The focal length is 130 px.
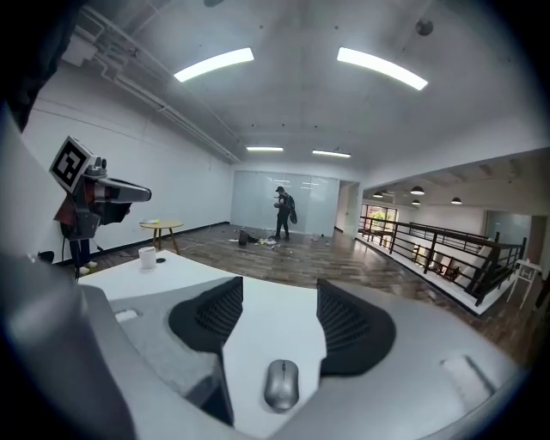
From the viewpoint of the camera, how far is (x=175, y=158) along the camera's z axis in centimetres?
248.0

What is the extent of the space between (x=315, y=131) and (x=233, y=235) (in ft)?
13.152

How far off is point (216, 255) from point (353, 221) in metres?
4.622

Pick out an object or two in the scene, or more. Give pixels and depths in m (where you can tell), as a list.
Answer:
- person (282, 213): 3.934 m
- grey computer mouse (282, 383)

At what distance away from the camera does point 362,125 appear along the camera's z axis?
2783 mm

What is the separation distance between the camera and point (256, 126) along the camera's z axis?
3669 mm

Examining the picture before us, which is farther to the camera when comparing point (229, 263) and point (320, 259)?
point (320, 259)

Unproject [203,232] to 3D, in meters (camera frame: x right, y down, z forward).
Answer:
(-2.238, 0.399, 3.481)

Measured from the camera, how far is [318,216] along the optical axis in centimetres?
466.9

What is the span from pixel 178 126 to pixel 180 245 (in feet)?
9.176

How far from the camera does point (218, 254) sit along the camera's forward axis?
222.3 cm

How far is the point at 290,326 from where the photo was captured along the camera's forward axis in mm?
298

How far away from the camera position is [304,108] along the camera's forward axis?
104.58 inches

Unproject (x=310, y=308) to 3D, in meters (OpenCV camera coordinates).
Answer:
(0.101, 0.294, 0.369)

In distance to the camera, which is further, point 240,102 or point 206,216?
point 206,216

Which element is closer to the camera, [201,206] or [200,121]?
[200,121]

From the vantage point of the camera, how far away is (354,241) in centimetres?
423.3

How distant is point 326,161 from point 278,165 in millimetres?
1799
